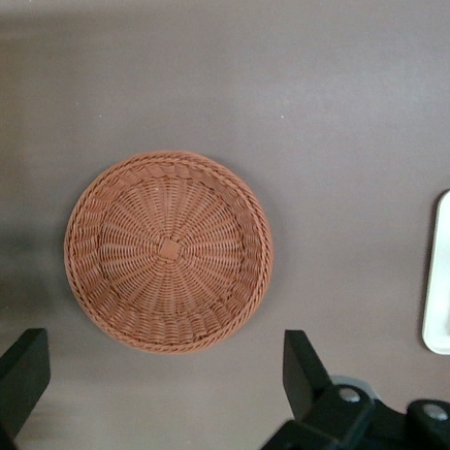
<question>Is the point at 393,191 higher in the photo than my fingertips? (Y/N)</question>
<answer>Y</answer>
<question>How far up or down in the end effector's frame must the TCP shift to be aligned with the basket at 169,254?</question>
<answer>down 8.9 cm</answer>
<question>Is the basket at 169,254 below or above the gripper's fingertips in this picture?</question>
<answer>above</answer>
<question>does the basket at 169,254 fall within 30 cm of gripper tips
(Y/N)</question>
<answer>N</answer>
